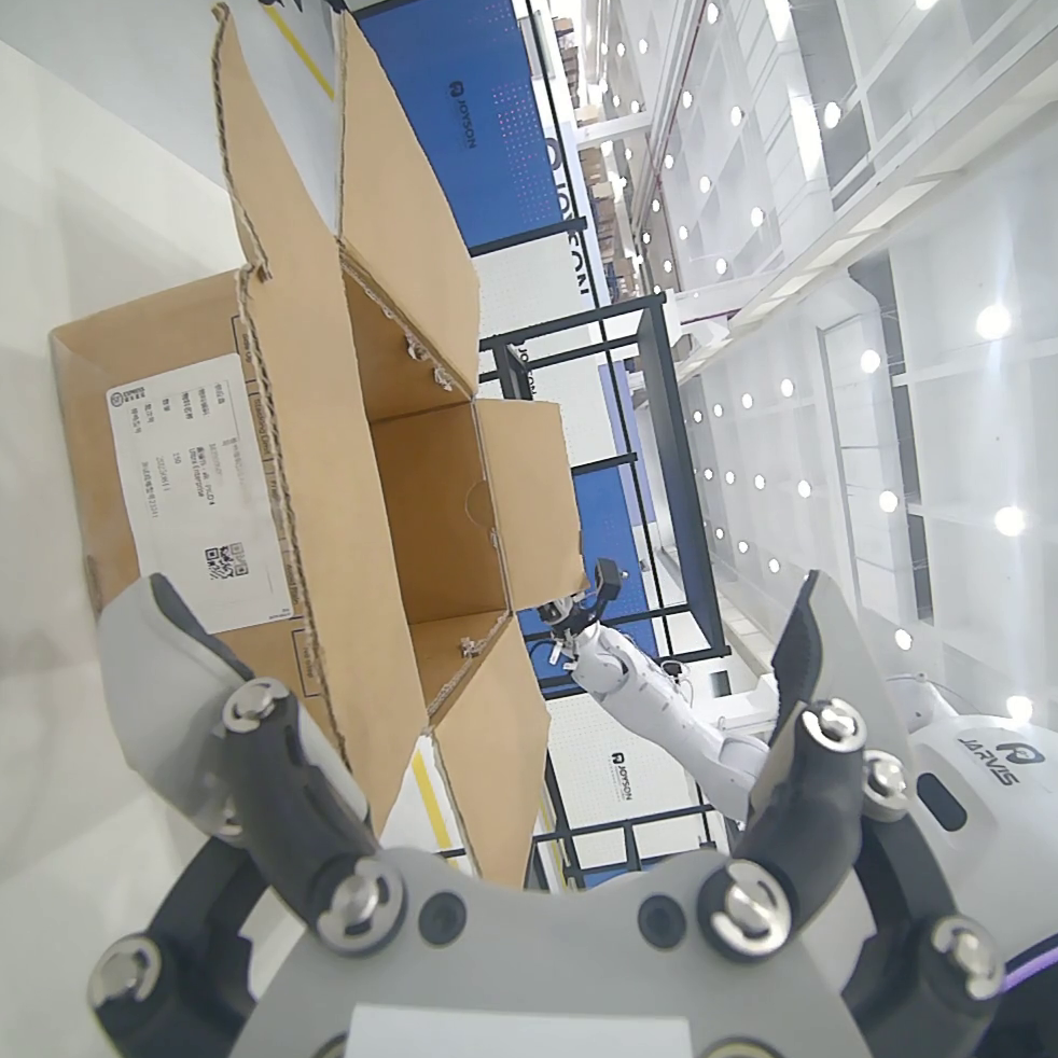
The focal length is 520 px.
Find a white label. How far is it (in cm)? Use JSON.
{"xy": [191, 469], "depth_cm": 24.3}
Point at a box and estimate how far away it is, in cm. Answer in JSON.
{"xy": [281, 437], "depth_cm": 12.1}
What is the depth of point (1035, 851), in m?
0.353
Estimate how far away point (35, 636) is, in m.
0.211
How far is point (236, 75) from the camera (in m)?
0.124
